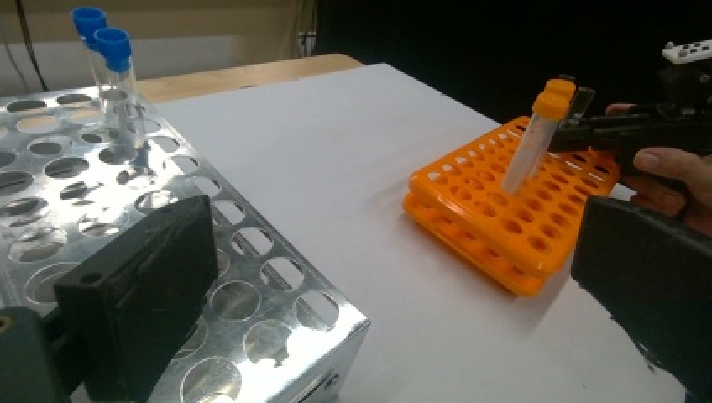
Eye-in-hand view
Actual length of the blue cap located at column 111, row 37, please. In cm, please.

around 2.3 cm

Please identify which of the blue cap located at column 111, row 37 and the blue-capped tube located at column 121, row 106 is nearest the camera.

the blue cap

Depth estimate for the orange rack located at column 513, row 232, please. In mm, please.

around 274 mm

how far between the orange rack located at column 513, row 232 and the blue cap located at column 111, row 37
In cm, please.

around 28.8 cm

